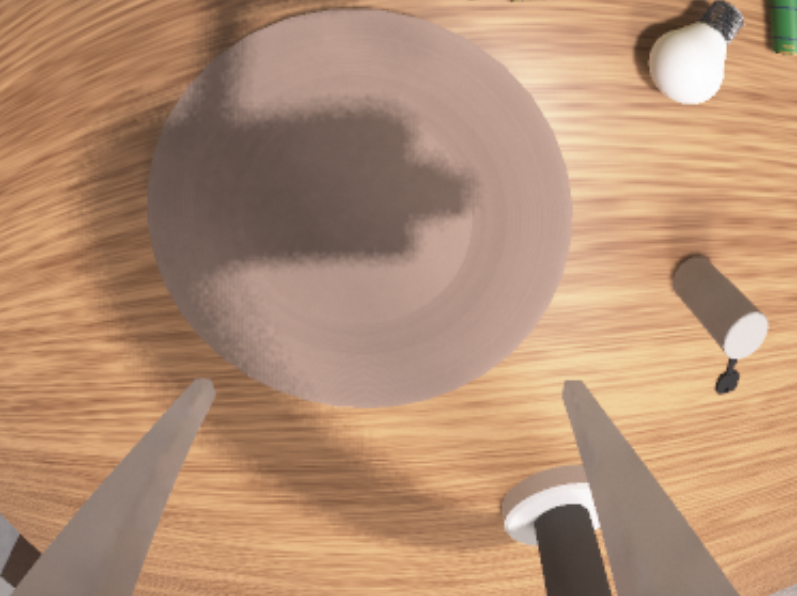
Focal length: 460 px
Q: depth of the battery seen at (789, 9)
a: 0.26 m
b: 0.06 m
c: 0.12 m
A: c
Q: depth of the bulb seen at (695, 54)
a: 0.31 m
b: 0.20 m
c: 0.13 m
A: c
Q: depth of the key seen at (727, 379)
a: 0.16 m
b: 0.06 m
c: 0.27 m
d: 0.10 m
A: c
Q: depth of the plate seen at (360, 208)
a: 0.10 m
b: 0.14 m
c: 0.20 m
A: c
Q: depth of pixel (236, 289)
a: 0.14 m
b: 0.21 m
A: b
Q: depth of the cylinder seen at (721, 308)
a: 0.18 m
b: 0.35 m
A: a
